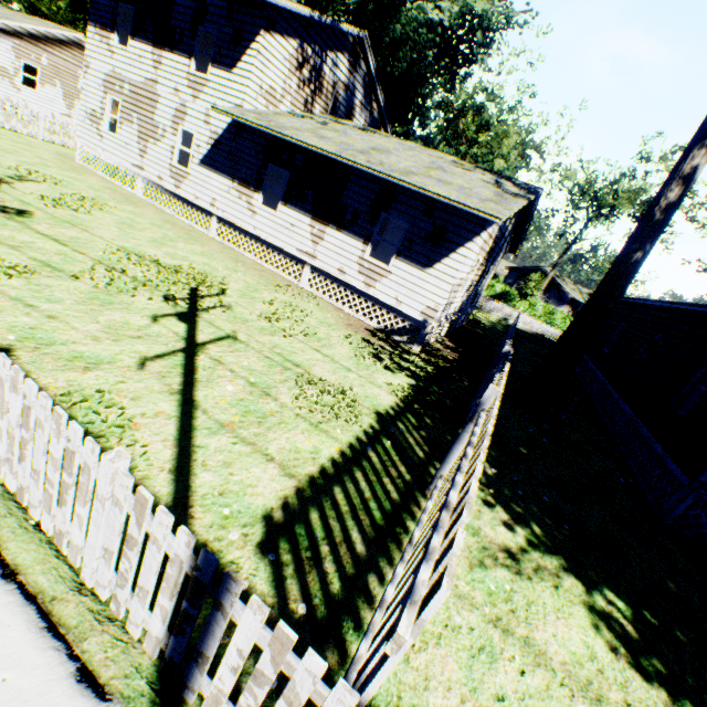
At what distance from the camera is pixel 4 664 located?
7.11ft

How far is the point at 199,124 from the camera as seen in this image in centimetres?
1428

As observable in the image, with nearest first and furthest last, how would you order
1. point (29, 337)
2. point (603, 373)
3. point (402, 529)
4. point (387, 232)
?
point (402, 529)
point (29, 337)
point (603, 373)
point (387, 232)

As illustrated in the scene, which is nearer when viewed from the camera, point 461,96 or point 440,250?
point 440,250

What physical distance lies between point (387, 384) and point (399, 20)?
25990mm

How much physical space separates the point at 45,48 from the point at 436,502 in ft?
124

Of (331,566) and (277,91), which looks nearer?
(331,566)

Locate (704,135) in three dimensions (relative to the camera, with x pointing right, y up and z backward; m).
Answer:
(9.26, 5.76, -9.33)

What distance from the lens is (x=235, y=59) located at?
13055 mm

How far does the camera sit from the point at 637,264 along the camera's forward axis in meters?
10.2

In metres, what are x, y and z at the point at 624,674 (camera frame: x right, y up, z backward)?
(3.02, -3.58, -3.94)

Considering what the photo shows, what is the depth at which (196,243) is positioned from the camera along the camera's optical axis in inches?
520

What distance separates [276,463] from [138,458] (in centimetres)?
161

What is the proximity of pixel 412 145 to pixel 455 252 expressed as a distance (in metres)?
7.56

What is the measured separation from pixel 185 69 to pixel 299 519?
58.3ft

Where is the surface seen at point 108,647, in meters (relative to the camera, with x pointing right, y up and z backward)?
(-1.67, -2.01, -2.41)

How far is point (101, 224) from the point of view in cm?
1079

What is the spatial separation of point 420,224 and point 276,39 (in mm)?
9182

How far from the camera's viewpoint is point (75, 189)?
13.4m

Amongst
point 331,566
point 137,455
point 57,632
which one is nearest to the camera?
point 57,632

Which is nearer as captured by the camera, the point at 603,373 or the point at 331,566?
the point at 331,566

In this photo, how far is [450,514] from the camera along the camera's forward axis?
2582mm

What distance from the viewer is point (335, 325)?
1103 cm
